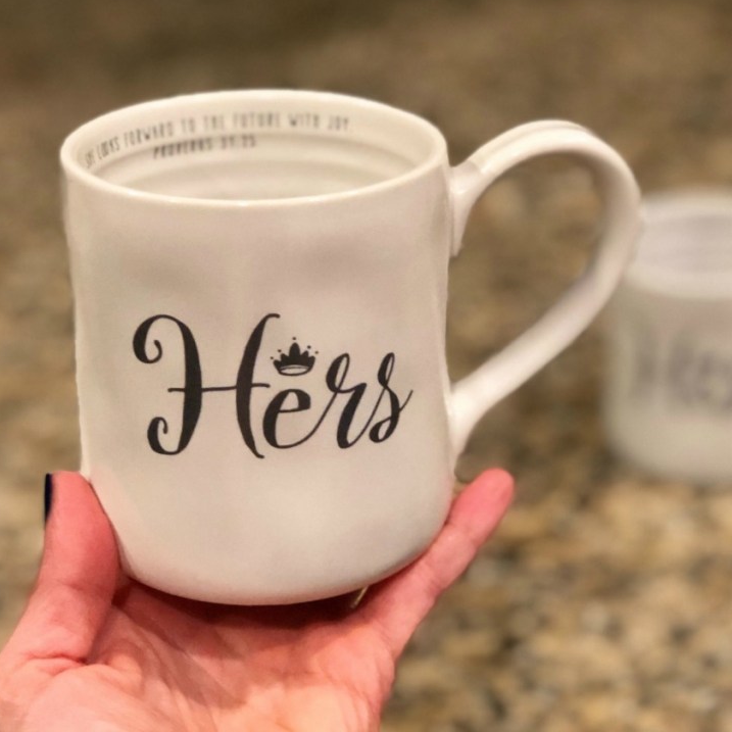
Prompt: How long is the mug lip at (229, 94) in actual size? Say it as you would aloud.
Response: nine centimetres

